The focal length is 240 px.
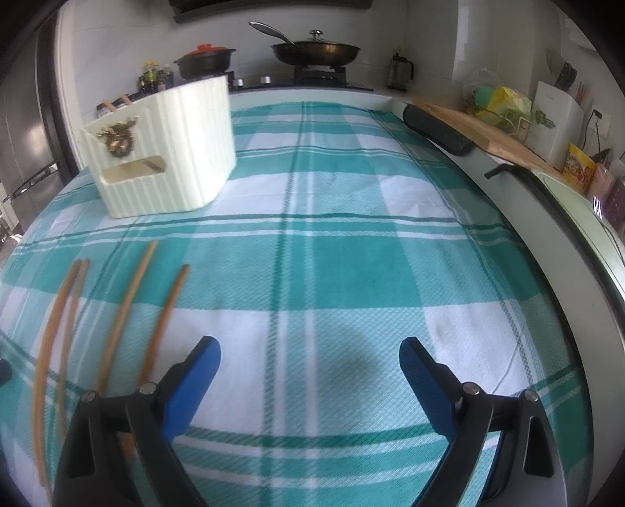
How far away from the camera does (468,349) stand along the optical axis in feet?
0.408

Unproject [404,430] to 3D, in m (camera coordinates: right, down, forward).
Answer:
(0.049, 0.083, 0.097)

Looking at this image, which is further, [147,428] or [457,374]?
[457,374]

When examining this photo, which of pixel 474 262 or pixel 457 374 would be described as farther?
pixel 474 262

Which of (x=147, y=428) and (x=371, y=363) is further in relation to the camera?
(x=371, y=363)

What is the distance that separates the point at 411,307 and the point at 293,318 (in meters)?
0.077

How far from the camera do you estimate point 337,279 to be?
16.3 centimetres

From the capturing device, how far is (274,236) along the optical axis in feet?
0.629

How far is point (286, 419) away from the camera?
0.341 ft

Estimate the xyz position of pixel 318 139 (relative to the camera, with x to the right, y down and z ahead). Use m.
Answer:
(0.015, -0.210, 0.347)

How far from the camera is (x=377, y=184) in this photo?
247 millimetres

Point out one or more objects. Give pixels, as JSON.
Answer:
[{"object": "wooden board", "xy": [488, 129]}]

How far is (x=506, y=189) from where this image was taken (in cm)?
19.4

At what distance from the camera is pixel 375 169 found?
272 millimetres

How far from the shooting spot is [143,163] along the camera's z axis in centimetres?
17.1

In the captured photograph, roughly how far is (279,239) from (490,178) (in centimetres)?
24.8

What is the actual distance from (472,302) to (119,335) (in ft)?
0.843

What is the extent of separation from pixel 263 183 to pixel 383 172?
144 mm
